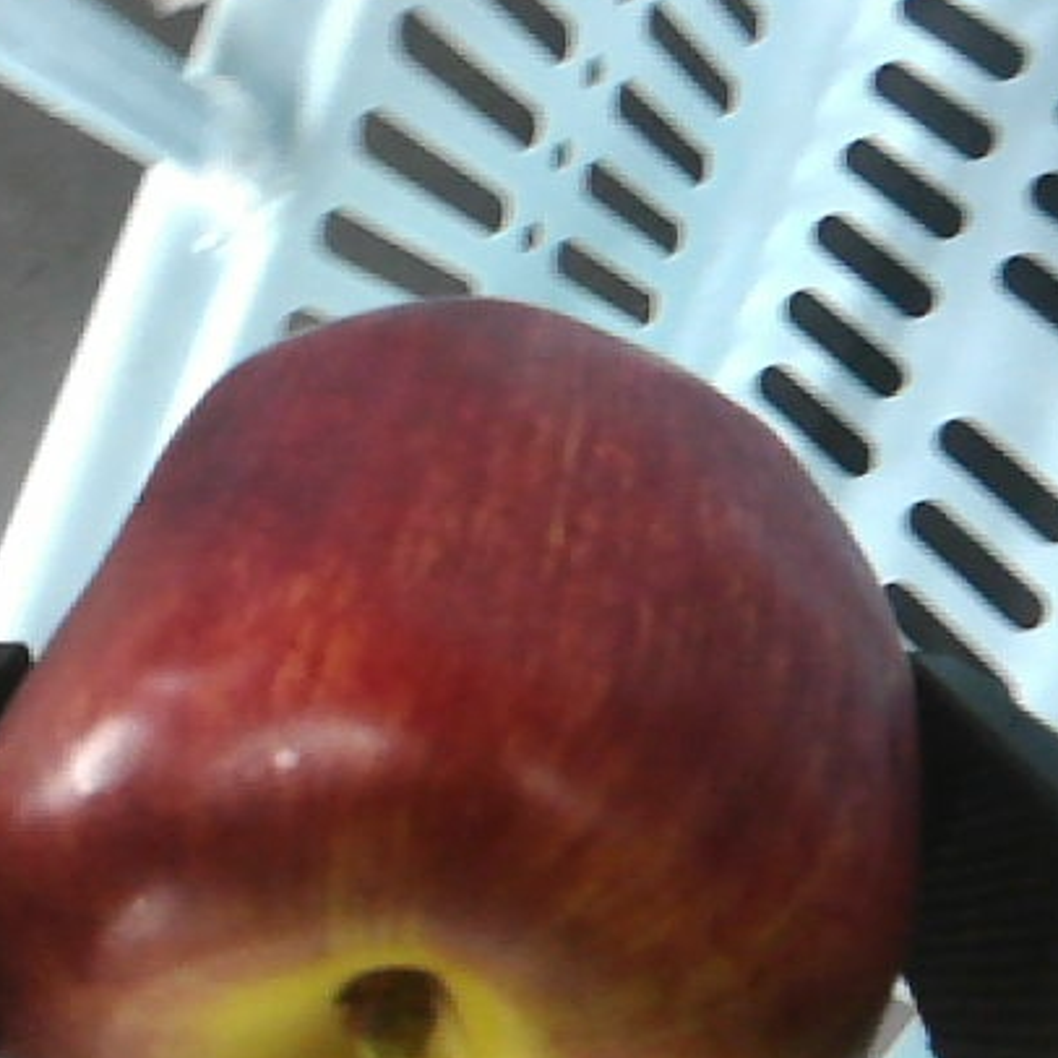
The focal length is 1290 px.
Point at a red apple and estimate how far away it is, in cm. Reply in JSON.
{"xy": [457, 746], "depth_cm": 7.5}
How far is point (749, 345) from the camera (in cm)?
28.4
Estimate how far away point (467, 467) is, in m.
0.087
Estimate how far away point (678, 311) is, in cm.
27.8
